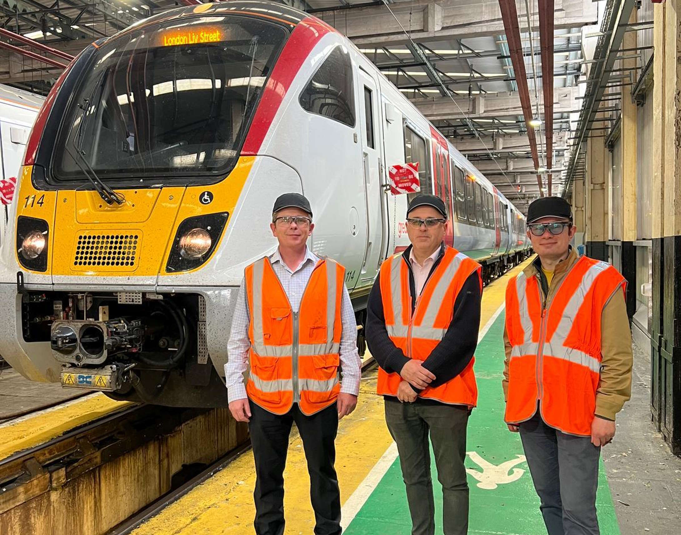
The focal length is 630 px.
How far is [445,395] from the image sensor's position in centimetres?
276

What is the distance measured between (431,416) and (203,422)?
149 inches

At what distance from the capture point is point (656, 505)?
3.73 m

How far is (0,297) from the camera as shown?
392cm

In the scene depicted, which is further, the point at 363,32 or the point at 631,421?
the point at 363,32

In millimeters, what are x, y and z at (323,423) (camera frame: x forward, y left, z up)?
(2910, 77, -725)

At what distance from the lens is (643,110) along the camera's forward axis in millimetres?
9922

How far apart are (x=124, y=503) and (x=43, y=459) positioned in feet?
3.14

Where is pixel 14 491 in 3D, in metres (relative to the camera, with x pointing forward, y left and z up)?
(4.09, 2.12, -1.46)

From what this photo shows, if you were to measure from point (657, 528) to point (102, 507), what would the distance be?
3908mm

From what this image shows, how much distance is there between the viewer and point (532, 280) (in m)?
2.75

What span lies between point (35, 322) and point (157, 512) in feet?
4.70

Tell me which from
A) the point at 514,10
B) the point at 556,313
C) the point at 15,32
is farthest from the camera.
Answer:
the point at 15,32

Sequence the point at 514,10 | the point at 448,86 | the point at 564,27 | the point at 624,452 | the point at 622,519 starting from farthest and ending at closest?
1. the point at 448,86
2. the point at 564,27
3. the point at 514,10
4. the point at 624,452
5. the point at 622,519

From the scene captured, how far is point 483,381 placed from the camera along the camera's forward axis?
665cm

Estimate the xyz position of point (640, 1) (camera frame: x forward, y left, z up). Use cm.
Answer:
(936, -447, 396)

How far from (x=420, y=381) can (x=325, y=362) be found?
44 cm

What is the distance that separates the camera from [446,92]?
58.1ft

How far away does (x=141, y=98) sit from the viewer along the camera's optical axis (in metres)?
4.35

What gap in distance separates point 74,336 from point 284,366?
5.20ft

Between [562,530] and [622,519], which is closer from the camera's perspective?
[562,530]

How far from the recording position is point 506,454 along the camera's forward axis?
4523 mm

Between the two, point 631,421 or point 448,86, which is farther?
point 448,86
